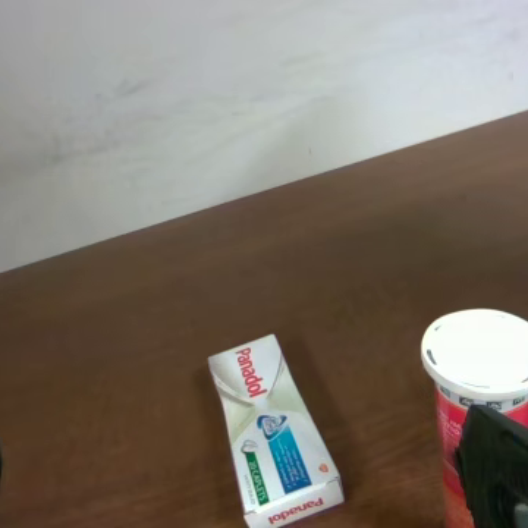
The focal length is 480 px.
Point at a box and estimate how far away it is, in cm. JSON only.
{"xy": [285, 468], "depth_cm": 24.7}
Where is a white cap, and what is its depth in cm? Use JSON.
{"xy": [484, 346], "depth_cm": 14.3}
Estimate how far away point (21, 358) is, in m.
0.454
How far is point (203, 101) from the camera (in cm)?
56.6
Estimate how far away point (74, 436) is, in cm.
34.9
